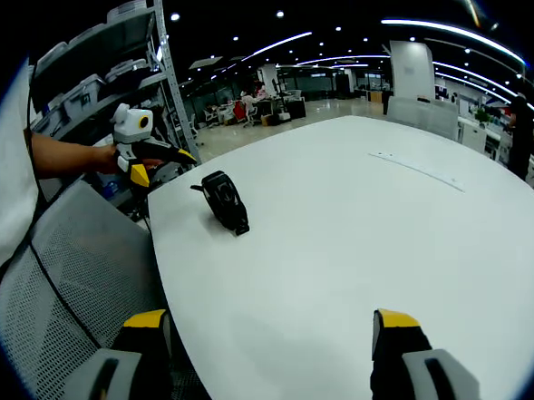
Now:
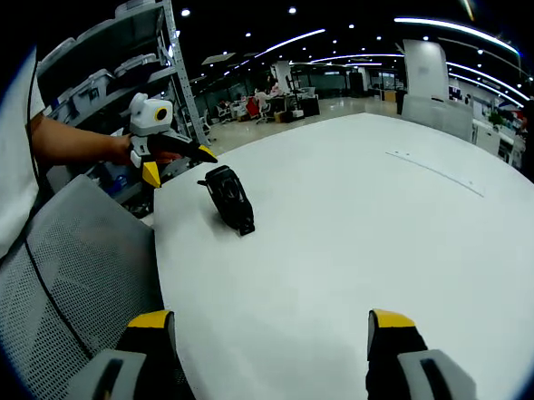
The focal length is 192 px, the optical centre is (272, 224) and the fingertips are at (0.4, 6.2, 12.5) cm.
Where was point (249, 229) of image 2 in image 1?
[244, 229]
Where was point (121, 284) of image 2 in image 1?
[123, 286]
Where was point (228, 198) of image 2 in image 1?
[225, 201]
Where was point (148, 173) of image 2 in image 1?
[137, 174]
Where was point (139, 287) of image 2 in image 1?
[141, 289]
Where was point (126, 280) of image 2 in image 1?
[128, 282]
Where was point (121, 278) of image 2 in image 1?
[122, 280]
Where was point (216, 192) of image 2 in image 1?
[212, 196]
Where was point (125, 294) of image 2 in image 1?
[128, 295]
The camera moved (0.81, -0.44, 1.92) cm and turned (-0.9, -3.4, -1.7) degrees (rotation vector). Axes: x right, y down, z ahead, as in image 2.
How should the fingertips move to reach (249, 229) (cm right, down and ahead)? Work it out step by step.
In image 1: (244, 229)
Lens distortion: small
With the camera's turn undone = (244, 229) rotated by (0.9, 3.4, 1.7) degrees = (255, 225)
Disparity in x = 255 - 249 = 6 px, too small to triangulate
Depth ≈ 27.6 cm
Right of the camera = (x - centre x) * depth / focal length = (249 - 272) * 27.6 / 192 = -3.3 cm
Down from the camera = (y - centre y) * depth / focal length = (229 - 224) * 27.6 / 192 = 0.7 cm
Offset = (right, down, depth) - fingertips = (-3.3, 0.7, 27.6) - (0.4, 6.2, 12.5) = (-3.7, -5.5, 15.1) cm
Would the fingertips close on that exact spot? no
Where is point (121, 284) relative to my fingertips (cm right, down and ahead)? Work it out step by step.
In image 1: (123, 286)
Lens distortion: too large to triangulate
Depth ≈ 18.2 cm
Right of the camera ≈ -19.7 cm
Down from the camera ≈ 7.8 cm
Offset = (right, down, depth) - fingertips = (-19.7, 7.8, 18.2) - (0.4, 6.2, 12.5) = (-20.1, 1.6, 5.7) cm
Would the fingertips close on that exact spot? no
